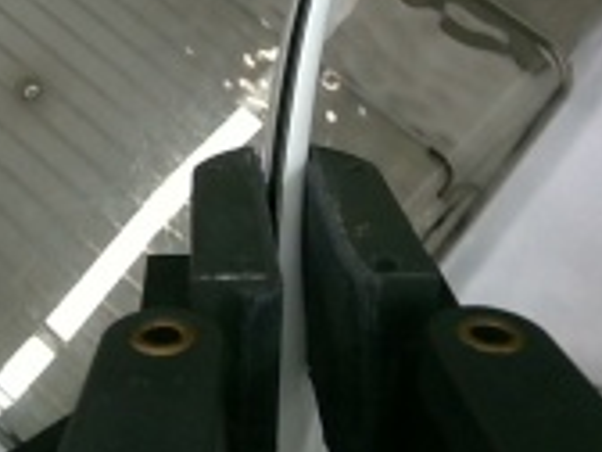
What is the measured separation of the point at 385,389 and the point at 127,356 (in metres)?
0.026

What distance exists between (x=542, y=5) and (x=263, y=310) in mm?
213

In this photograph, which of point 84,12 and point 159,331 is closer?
point 159,331

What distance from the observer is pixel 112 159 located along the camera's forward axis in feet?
0.812

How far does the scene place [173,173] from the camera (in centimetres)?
25.0

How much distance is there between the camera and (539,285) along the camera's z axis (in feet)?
0.861

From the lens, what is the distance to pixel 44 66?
253 millimetres

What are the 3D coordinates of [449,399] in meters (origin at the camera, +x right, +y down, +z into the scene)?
(0.012, 0.014, 0.066)

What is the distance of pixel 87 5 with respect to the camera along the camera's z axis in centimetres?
26.3

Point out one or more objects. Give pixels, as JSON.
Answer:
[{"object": "white utensil", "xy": [313, 8]}]

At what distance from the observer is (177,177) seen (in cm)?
25.0

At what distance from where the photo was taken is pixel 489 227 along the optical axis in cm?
26.6

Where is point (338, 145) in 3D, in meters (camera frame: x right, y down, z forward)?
(0.012, -0.027, 0.262)

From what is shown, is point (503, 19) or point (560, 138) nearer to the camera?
point (503, 19)

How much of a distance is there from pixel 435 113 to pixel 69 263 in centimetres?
12.5

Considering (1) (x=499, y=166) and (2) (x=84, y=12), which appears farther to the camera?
(2) (x=84, y=12)

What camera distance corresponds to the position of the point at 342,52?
25.8 cm

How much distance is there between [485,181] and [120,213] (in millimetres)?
113
